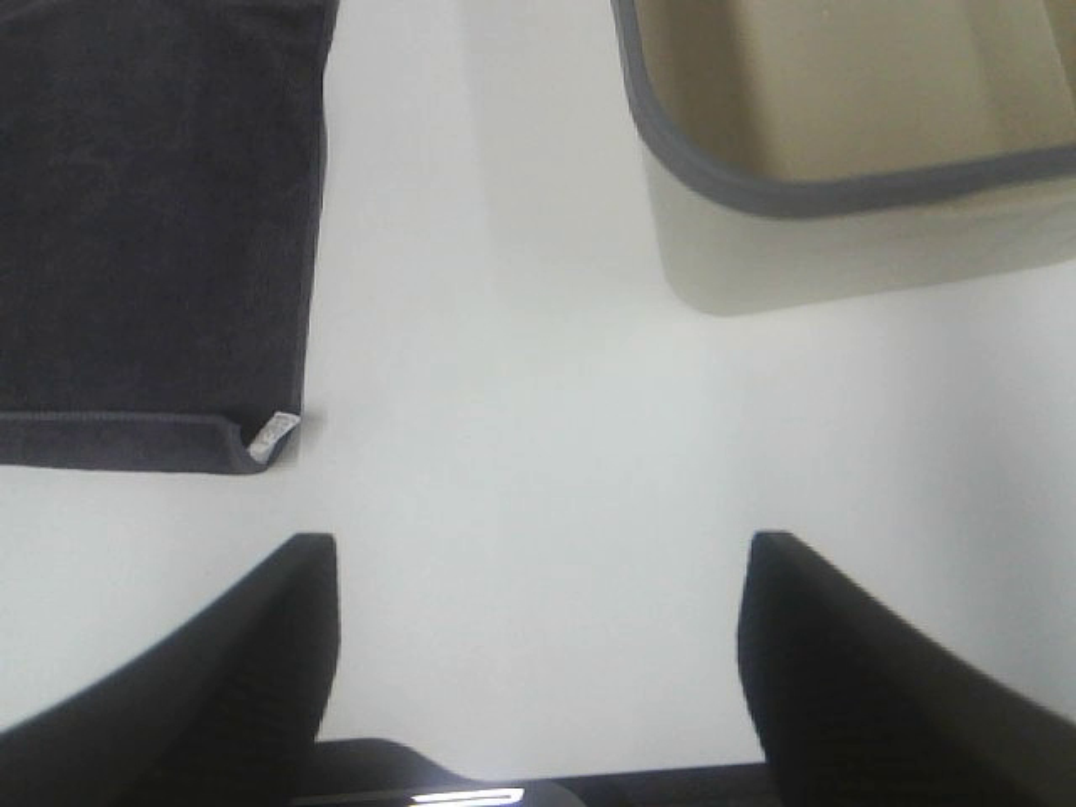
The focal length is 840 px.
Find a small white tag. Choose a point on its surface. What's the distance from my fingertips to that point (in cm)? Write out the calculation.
Where the fingertips would meet: pixel (539, 593), depth: about 12.0 cm
Small white tag: pixel (274, 432), depth: about 43.7 cm
Ahead = object depth - fingertip depth = 43.7 - 12.0 = 31.7 cm
Right of the fingertips: about -13.7 cm
Down from the fingertips: about -0.1 cm
Straight-line distance = sqrt(ahead^2 + right^2 + down^2) = sqrt(31.7^2 + (-13.7)^2 + (-0.1)^2) = 34.5 cm
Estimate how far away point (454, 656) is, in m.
0.413
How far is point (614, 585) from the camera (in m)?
0.411
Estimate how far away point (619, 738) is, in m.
0.394
